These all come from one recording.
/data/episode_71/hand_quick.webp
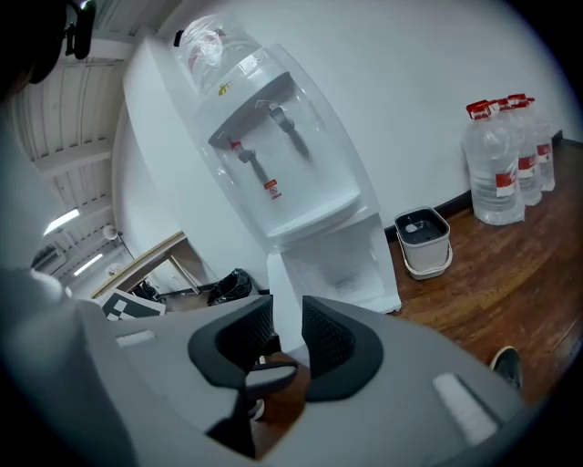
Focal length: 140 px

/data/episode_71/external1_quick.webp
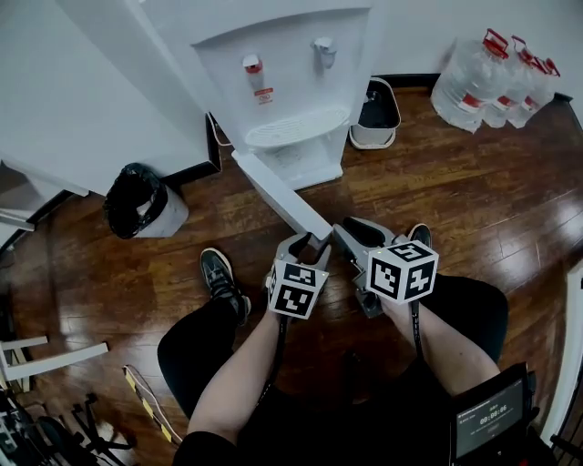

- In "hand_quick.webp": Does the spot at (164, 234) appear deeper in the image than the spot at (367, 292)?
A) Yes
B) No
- A
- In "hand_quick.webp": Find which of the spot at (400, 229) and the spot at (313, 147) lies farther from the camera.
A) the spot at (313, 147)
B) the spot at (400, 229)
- B
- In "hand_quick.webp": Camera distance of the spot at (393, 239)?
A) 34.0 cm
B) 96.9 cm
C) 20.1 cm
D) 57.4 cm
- D
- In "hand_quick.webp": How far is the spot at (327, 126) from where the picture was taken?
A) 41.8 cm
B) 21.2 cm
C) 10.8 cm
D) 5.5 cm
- B
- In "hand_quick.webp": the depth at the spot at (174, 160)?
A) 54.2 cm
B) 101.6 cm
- A
